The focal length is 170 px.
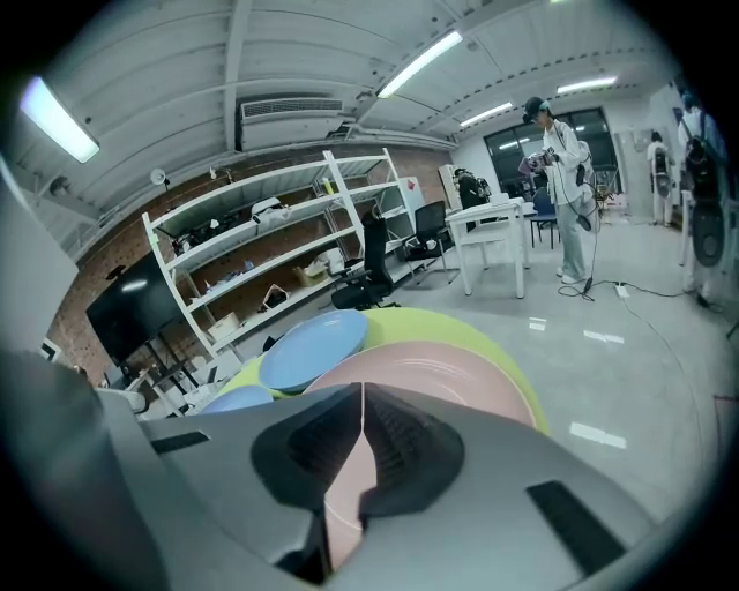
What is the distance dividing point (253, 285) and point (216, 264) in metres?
0.518

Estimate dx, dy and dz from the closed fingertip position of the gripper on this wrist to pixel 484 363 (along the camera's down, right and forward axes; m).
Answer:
(0.013, 0.131, 0.049)

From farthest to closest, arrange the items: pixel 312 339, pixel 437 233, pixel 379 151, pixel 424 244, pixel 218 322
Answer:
pixel 379 151 > pixel 424 244 > pixel 437 233 > pixel 218 322 > pixel 312 339

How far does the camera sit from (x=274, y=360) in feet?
1.165

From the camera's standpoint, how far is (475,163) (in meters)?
3.792

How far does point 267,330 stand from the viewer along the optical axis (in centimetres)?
207.5

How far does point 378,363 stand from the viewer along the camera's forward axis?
23.7cm

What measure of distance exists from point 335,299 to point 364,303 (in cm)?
33.3

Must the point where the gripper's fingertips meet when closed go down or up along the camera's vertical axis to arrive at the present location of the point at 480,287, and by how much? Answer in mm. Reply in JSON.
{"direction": "up", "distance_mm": 175}

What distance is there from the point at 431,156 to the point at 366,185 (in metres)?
2.717

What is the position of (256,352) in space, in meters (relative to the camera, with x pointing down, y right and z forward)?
(0.680, -1.395, 1.984)

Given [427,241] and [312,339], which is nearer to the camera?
[312,339]

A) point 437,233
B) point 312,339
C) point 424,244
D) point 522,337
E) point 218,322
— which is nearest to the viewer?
point 312,339

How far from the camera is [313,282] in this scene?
1.774m

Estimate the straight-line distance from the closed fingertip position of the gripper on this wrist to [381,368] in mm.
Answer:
136

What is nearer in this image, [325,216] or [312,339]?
[312,339]

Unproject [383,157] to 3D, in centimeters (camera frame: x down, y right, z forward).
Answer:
(-203.5, 26.1, 208.6)

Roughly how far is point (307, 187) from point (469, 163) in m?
4.884

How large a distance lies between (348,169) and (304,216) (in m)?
0.925

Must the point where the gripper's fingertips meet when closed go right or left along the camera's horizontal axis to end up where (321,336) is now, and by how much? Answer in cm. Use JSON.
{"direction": "left", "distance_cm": 9.9}

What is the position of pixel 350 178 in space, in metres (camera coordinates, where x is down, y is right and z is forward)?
(-1.970, -0.246, 2.492)

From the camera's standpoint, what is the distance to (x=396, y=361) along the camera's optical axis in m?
0.231

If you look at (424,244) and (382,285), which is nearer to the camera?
(382,285)

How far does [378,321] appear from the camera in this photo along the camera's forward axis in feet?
1.339

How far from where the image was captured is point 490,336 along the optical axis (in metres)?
1.056

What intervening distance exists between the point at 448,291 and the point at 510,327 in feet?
2.816

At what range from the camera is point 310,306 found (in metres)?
2.390
